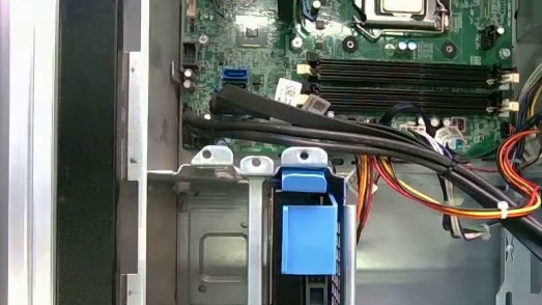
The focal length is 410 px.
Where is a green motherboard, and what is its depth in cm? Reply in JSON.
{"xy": [234, 29], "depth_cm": 29.1}
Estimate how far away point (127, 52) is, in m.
0.139
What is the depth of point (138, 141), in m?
0.141
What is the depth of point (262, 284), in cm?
16.0
